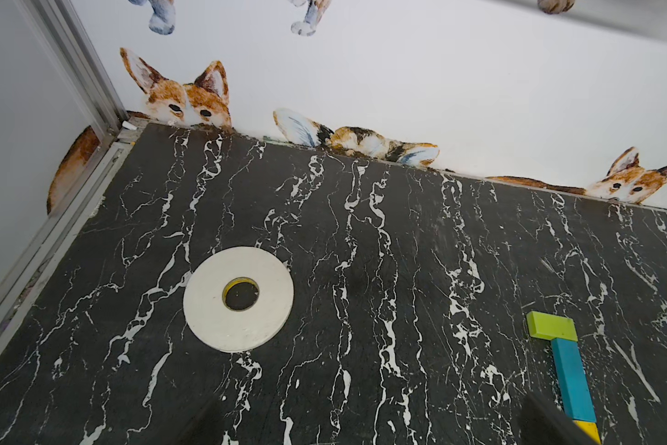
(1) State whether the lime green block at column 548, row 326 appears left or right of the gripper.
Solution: right
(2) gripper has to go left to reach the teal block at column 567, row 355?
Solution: nope
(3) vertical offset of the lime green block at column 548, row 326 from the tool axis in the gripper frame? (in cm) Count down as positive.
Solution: 19.8
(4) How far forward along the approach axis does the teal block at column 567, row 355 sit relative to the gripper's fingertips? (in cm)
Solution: 22.2
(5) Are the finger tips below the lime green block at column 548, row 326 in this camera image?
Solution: yep
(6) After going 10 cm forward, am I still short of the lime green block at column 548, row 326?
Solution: yep
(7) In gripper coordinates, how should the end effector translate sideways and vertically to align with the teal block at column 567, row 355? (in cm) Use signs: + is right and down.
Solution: (24.8, 21.6)
